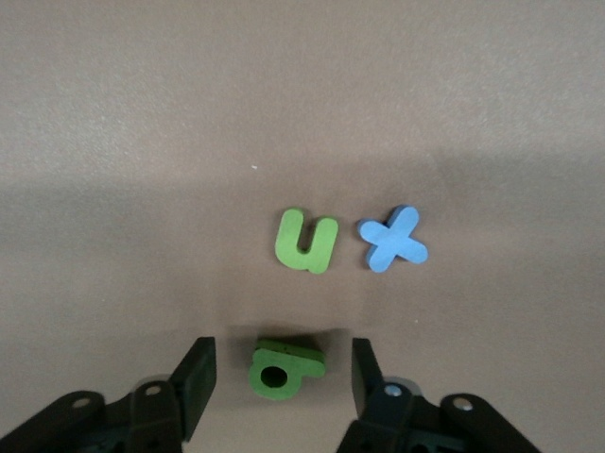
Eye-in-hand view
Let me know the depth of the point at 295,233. Approximately 148 millimetres.
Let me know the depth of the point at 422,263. Approximately 158 millimetres.
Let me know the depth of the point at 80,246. Approximately 158 millimetres.
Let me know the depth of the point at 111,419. Approximately 107 millimetres.
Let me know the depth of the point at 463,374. Approximately 167 millimetres.
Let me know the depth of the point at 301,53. Approximately 142 millimetres.
